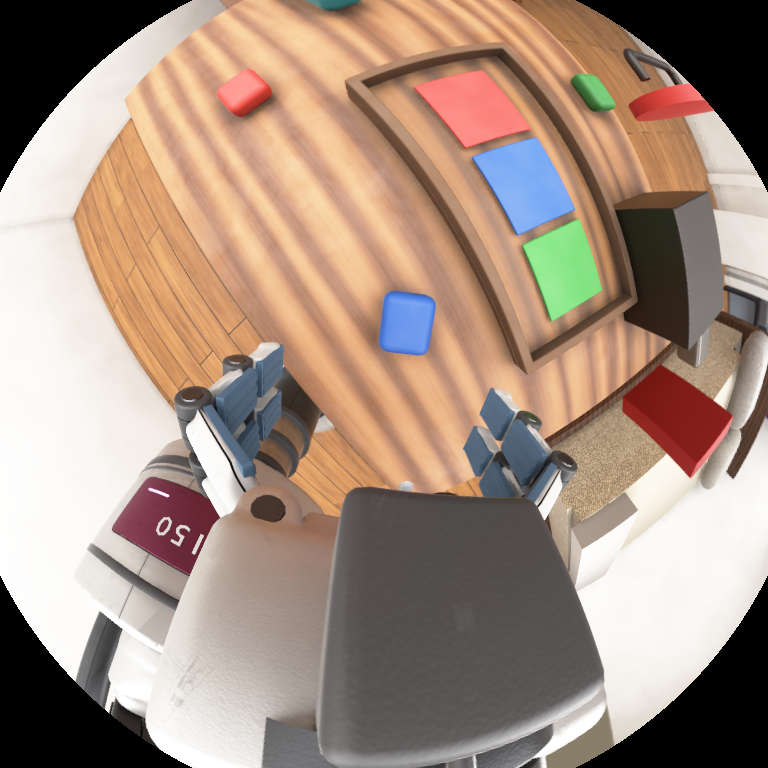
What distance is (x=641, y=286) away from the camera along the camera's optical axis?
0.18m

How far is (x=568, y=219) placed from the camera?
0.619 ft

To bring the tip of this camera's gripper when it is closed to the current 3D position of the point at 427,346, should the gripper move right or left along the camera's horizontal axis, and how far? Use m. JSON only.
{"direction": "right", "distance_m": 0.042}

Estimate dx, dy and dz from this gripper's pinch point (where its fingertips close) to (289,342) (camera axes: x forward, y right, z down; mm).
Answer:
(120, -103, -56)

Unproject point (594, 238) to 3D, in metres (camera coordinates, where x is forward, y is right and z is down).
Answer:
(0.194, 0.242, -0.168)

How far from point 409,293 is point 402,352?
0.06 metres

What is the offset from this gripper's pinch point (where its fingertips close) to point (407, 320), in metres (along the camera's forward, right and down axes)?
(0.081, 0.022, -0.069)

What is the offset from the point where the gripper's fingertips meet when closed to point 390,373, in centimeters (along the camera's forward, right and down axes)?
(13.7, 0.8, -2.2)

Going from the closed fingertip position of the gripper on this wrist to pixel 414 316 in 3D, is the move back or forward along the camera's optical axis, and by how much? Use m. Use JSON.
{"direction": "forward", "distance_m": 0.079}

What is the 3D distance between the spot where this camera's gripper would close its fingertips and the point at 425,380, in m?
0.15

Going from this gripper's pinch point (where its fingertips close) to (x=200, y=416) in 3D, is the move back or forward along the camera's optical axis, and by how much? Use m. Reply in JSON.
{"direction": "back", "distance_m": 0.083}

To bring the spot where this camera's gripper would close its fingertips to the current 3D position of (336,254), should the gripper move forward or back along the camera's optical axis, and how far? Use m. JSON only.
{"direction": "forward", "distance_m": 0.080}

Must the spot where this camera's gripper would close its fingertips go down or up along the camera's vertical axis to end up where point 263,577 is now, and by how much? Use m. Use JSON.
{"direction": "down", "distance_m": 0.022}

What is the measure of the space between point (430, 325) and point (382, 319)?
45 millimetres

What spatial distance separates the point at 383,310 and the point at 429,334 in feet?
0.16

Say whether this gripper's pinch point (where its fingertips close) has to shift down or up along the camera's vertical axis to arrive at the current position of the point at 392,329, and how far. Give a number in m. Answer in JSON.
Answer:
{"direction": "up", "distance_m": 0.061}

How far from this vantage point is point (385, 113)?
0.14 m

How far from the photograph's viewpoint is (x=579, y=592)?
1.15m

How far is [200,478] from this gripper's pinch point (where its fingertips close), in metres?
0.10

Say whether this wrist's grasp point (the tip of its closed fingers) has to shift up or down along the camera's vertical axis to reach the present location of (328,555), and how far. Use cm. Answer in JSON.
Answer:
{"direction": "down", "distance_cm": 2.1}
